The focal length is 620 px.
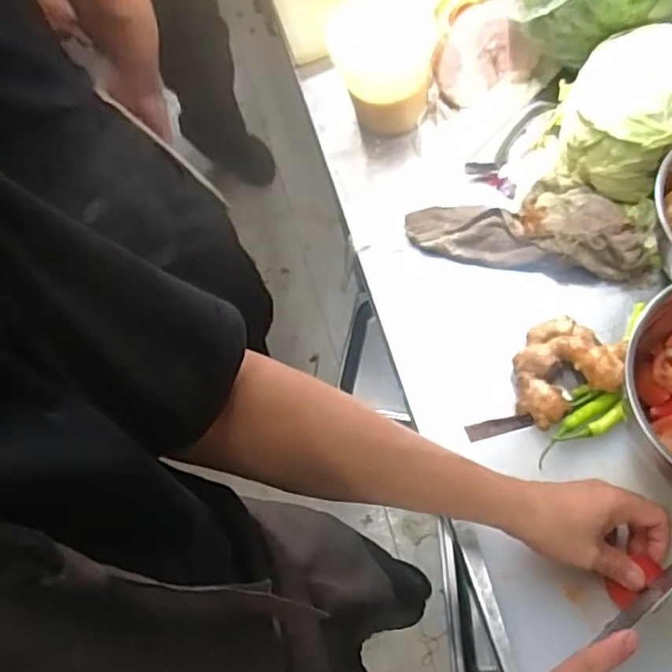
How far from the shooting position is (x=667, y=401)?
0.563 metres

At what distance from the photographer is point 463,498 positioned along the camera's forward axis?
17.84 inches

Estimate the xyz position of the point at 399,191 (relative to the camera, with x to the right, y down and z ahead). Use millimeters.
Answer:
(85, -168, 792)

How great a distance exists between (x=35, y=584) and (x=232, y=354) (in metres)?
0.202

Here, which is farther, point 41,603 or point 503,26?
point 503,26

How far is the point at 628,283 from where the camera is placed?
0.677m

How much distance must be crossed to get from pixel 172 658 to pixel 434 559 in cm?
127.1

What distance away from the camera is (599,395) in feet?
1.952

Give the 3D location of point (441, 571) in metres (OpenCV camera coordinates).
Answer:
(0.263, 0.586, 1.429)

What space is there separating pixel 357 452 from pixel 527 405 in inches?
9.46

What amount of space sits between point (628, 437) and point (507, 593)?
0.197m

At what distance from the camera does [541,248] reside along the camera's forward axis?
26.94 inches

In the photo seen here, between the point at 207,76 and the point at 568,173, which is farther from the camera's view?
the point at 207,76

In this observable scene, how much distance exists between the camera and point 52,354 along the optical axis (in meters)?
0.269

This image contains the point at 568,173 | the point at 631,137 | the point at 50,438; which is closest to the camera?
the point at 50,438

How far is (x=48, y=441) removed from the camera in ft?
0.800

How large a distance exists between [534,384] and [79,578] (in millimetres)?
474

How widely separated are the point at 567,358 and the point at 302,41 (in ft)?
1.877

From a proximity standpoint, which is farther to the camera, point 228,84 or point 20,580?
point 228,84

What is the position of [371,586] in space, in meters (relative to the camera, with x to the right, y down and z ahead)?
(0.040, 0.274, 0.636)

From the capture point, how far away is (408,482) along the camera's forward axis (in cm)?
44.9

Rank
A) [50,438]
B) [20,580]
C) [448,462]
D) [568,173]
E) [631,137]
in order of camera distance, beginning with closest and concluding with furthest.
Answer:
[20,580]
[50,438]
[448,462]
[631,137]
[568,173]

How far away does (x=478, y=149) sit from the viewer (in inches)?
30.30
